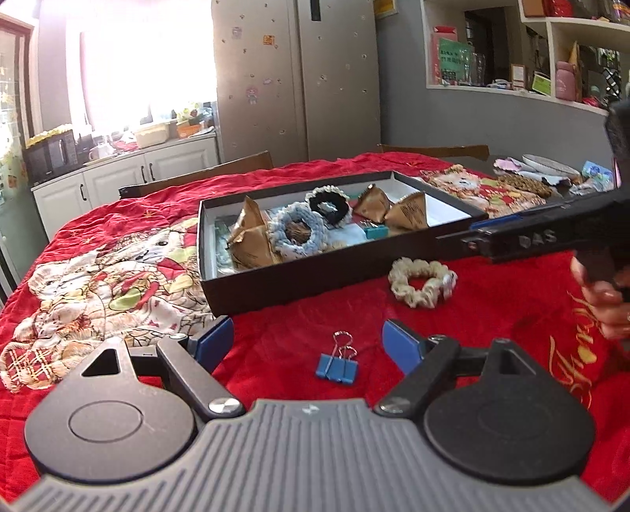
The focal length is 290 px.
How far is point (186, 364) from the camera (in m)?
0.077
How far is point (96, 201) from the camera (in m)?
1.464
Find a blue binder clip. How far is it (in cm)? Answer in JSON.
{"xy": [338, 368], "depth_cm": 18.2}
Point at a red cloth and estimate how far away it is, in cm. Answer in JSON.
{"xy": [521, 301], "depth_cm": 21.9}
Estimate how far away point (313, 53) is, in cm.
126.2
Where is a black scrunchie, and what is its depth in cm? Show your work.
Pixel: (333, 217)
Edge pixels: (315, 193), (344, 217)
Apparent span = sqrt((344 - 315)^2 + (217 - 193)^2) = 38 px
Physical span: about 4.5 cm
Depth = focal length * physical span / apparent span = 290 * 4.5 / 38 = 34.3 cm
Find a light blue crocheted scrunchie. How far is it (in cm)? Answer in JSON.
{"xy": [296, 212], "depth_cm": 31.3}
